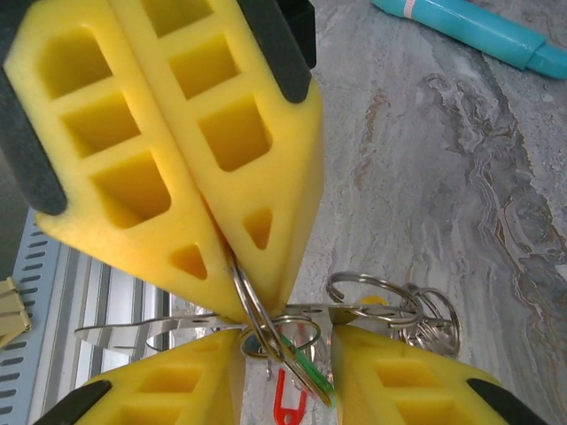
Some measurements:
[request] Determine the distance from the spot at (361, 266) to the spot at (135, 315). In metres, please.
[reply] approximately 0.179 metres
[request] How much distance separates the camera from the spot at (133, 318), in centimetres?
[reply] approximately 26.6 centimetres
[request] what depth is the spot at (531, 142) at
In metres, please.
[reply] approximately 0.300 metres
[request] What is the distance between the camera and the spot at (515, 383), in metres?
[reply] approximately 0.215 metres
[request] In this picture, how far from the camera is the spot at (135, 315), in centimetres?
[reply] approximately 26.7 centimetres
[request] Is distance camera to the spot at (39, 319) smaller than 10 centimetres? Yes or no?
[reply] no
